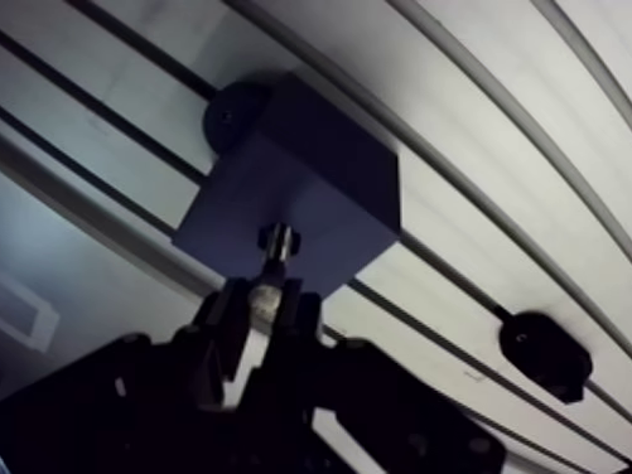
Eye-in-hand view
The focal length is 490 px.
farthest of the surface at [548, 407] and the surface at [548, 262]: surface at [548, 407]
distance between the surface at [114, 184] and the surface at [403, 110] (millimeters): 183
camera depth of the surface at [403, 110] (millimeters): 237
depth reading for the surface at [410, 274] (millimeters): 307
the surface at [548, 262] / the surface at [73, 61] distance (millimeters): 321
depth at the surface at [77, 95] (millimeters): 255
